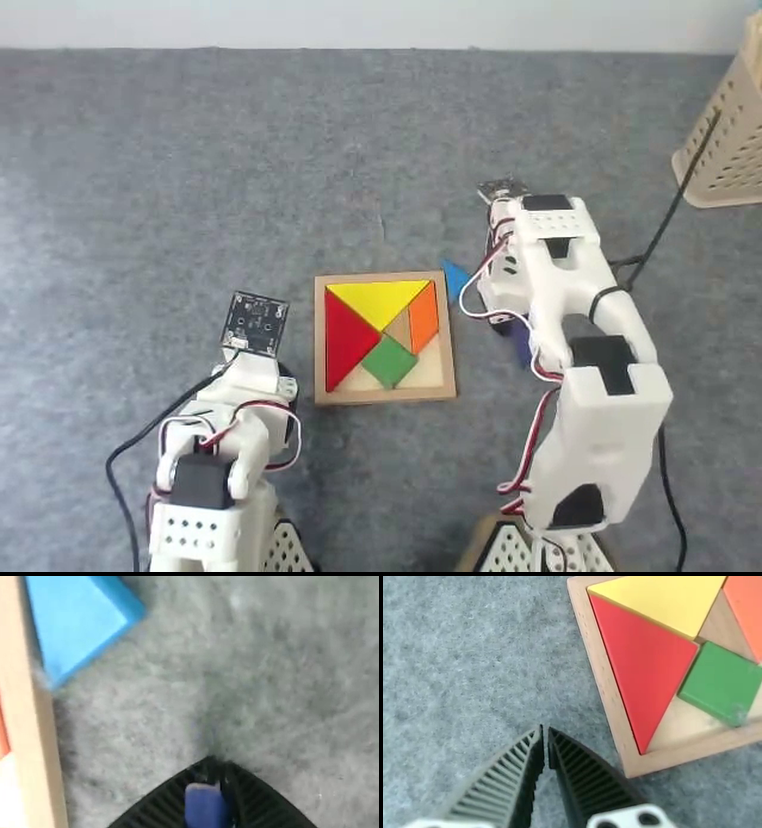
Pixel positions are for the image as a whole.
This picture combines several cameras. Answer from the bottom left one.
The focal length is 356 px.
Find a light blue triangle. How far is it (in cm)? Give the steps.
Location: (70, 599)
Edges: (31, 607), (126, 587)
Span in the image = sqrt((126 - 31)**2 + (607 - 587)**2) = 97 px
Real span ~ 2.2 cm
Distance from the camera = focal length * real span / span in the image = 356 * 2.2 / 97 = 8.1 cm
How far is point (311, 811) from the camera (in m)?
0.126
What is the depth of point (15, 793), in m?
0.128
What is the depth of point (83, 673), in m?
0.102
